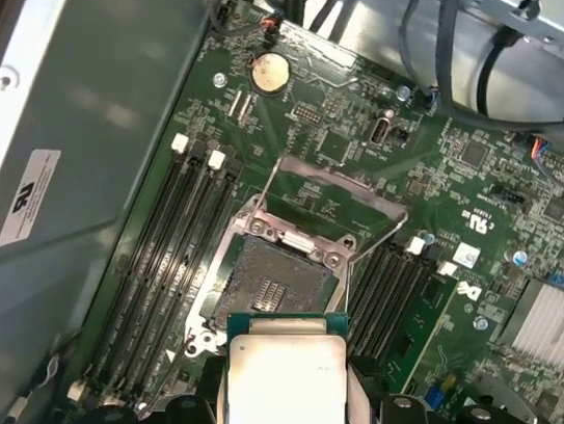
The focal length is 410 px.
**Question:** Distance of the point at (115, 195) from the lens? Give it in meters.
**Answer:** 0.199 m

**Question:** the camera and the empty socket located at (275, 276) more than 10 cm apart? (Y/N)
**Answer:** Y

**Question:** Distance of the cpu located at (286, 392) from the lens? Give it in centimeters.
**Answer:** 15.0 cm

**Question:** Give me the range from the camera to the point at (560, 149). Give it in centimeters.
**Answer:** 25.0 cm

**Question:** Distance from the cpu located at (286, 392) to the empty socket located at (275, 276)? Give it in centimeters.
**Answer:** 8.9 cm

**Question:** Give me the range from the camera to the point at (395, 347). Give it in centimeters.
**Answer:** 23.6 cm

